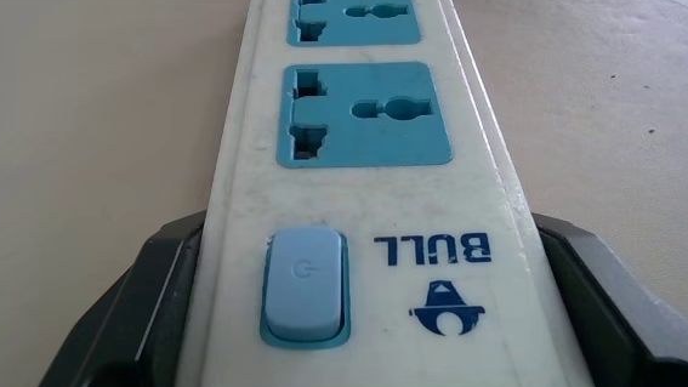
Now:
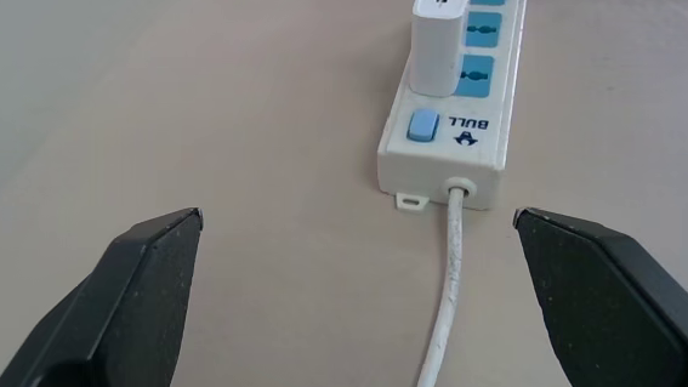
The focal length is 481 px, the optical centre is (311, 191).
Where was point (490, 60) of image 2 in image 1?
[422, 69]
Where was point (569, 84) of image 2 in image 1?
[531, 108]
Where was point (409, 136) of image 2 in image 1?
[271, 333]
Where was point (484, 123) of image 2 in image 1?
[478, 241]
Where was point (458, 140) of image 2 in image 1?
[425, 318]
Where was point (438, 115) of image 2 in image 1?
[343, 238]
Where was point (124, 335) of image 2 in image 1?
on the gripper
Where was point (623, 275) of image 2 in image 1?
on the gripper
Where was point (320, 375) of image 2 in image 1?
out of view
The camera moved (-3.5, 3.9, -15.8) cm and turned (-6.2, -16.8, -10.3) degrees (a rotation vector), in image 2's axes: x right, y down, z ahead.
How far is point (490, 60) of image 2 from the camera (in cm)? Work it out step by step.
In image 1: (422, 69)
Lens distortion: small
Without the rotation = (422, 69) rotated by (6.2, 16.8, 10.3) degrees = (623, 31)
Shift in x = 623 − 490 = 133 px
Pixels from centre = 623 − 311 = 312 px
Depth = (focal length × move right − pixels from centre × move ahead) / shift = (481 × (-3.5) − 312 × (-15.8)) / 133 = (-1683.5 − (-4929.6)) / 133 = 3246.1 / 133 = 24.4 cm
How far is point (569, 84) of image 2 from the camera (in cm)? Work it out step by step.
In image 1: (531, 108)
Lens distortion: small
Without the rotation = (531, 108) rotated by (6.2, 16.8, 10.3) degrees = (764, 94)
Shift in x = 764 − 569 = 195 px
Pixels from centre = 764 − 311 = 453 px
Depth = (focal length × move right − pixels from centre × move ahead) / shift = (481 × (-3.5) − 453 × (-15.8)) / 195 = (-1683.5 − (-7157.4)) / 195 = 5473.9 / 195 = 28.1 cm
